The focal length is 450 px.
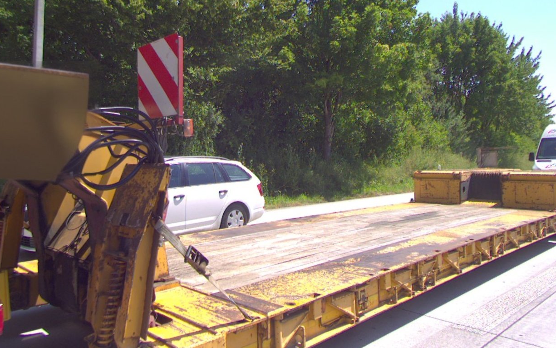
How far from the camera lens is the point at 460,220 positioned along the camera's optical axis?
6.83 metres

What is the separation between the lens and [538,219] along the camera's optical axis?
279 inches

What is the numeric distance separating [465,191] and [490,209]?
4.74 ft

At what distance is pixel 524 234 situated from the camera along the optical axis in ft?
23.2

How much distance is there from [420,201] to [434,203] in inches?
15.5

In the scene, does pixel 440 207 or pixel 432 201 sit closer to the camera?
pixel 440 207

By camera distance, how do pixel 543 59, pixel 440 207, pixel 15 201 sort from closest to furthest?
pixel 15 201
pixel 440 207
pixel 543 59

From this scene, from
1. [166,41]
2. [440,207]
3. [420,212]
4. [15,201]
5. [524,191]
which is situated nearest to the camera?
[166,41]

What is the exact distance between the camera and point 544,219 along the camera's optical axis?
24.0 ft

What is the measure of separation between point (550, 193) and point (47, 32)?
29.2 feet

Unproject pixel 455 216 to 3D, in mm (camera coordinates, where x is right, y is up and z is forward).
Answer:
(2618, -598, 7128)

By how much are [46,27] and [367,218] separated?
5408 millimetres

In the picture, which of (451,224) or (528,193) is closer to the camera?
(451,224)

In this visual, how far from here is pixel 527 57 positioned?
41.7m

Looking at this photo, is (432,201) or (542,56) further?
(542,56)

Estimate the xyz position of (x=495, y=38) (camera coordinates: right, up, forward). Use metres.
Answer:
(16.45, 10.01, 36.07)

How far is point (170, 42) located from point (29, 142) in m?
0.94

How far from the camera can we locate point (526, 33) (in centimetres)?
4158

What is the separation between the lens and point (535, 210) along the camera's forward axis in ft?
28.0

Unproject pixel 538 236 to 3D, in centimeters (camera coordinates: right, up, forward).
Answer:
(381, -87, 721)

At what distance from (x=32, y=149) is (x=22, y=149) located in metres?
0.20

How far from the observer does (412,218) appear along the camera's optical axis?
691 cm

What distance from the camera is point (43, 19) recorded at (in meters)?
2.22
